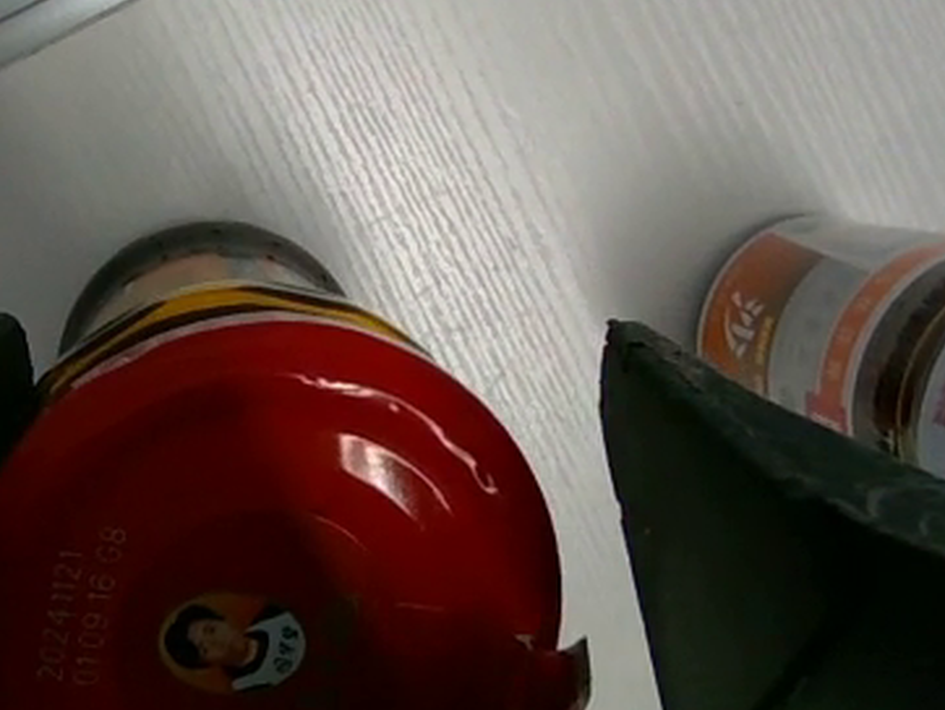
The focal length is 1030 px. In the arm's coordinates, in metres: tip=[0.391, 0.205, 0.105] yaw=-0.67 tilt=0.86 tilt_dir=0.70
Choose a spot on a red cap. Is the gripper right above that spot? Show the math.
Red cap: pixel (259, 596)
Spot straight below the gripper: (311, 341)
Gap right in the image ≈ -0.014 m
Gap up in the image ≈ -0.020 m
Image right, in the arm's axes = (cos(yaw), sin(yaw)) = (cos(-0.67), sin(-0.67)) = (0.784, -0.621)
Image up, in the arm's axes = (-sin(yaw), cos(yaw)) = (0.621, 0.784)
Move = gap right · image right + gap up · image up = -0.014 · (0.784, -0.621) + (-0.020) · (0.621, 0.784) = (-0.023, -0.007) m
New position = tip + move = (0.391, 0.205) + (-0.023, -0.007) = (0.368, 0.198) m
Length of the move = √((-0.023)² + (-0.007)²) = 0.024 m
Lined up (within 0.02 m)? 0.024 ≥ 0.02, so no
